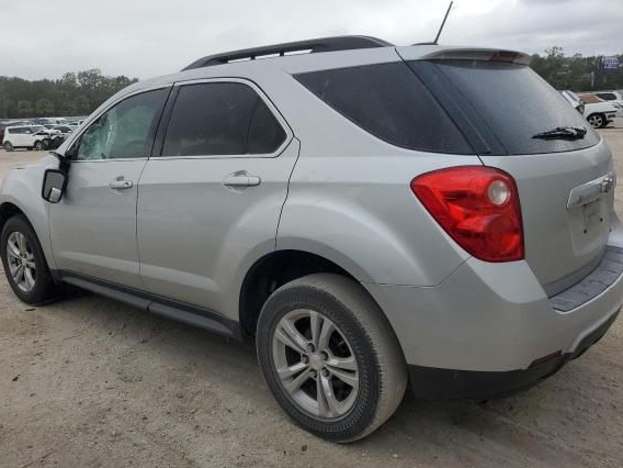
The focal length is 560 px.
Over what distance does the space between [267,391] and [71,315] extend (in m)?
2.04

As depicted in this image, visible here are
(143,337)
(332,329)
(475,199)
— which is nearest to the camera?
(475,199)

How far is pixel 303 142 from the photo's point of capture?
2.61 metres

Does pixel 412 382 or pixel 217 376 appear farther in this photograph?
pixel 217 376

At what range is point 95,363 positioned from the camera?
353 cm

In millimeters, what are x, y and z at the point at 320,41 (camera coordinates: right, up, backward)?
(48, 991, -2850)

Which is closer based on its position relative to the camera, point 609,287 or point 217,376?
point 609,287

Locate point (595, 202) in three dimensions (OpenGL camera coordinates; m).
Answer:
(1.31, 0.14, -2.59)

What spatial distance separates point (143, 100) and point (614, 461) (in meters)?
3.22

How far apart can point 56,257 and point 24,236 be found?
21.0 inches

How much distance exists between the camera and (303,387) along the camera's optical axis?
277cm

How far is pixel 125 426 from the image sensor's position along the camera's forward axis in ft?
9.23

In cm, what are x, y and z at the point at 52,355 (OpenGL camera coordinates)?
(-171, -80, -365)

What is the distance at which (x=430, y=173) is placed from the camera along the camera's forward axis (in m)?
2.18

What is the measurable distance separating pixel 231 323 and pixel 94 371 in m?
1.07

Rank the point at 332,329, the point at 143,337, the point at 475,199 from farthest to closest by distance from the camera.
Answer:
1. the point at 143,337
2. the point at 332,329
3. the point at 475,199

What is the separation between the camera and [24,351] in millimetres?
3719

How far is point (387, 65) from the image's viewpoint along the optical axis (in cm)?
247

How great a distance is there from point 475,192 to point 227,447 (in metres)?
1.62

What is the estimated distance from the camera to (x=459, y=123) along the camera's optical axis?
2.22m

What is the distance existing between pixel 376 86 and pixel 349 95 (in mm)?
137

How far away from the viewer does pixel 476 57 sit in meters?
2.57
